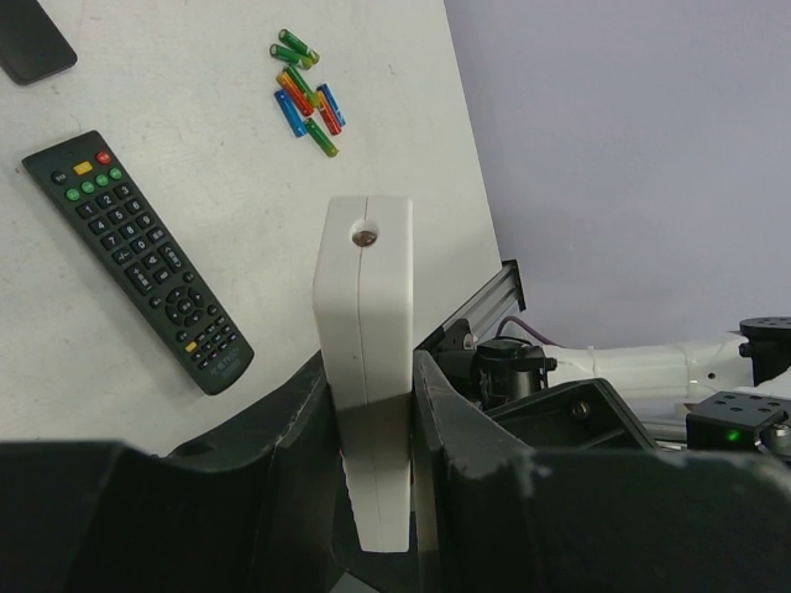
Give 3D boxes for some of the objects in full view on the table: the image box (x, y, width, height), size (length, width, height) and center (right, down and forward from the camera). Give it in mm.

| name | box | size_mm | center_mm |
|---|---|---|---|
| black remote control | [22, 131, 233, 264] | [180, 46, 25] | [-161, -15, 318] |

